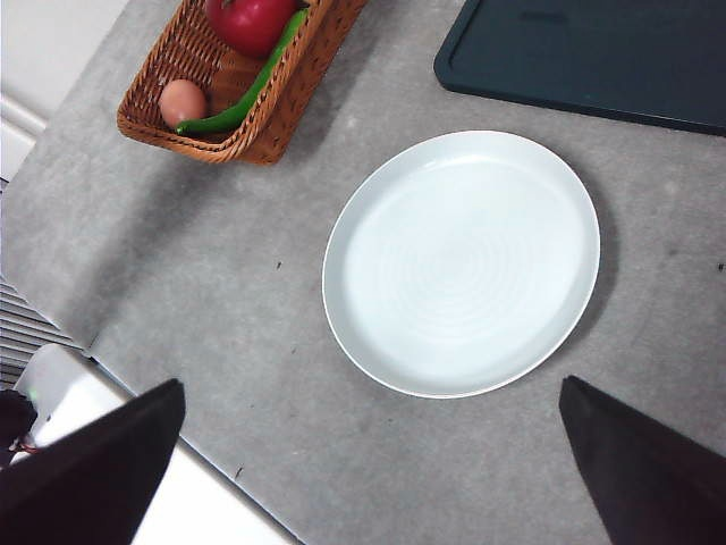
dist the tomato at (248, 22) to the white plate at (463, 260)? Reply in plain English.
About 0.307 m, straight-line.
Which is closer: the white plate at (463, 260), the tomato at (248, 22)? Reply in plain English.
That would be the white plate.
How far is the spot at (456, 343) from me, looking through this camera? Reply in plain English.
Roughly 0.324 m from the viewpoint.
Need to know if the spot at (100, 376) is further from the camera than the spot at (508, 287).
Yes
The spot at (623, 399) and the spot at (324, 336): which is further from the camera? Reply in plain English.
The spot at (324, 336) is farther.
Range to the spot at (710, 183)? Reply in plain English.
It's 0.293 m away.
